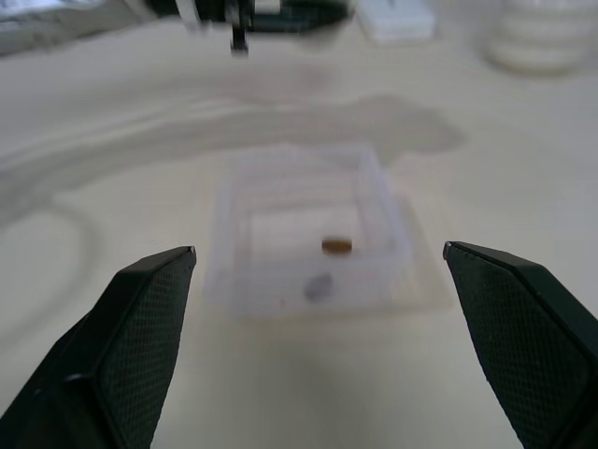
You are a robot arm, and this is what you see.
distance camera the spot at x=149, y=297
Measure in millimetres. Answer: Approximately 72mm
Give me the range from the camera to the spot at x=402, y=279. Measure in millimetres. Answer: Approximately 222mm
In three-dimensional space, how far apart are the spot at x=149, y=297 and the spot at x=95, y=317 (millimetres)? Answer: Approximately 10mm
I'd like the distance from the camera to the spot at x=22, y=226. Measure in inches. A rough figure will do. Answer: Approximately 12in
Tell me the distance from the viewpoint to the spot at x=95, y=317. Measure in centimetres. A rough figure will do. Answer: Approximately 6cm
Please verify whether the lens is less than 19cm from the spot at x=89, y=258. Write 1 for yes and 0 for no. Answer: 0
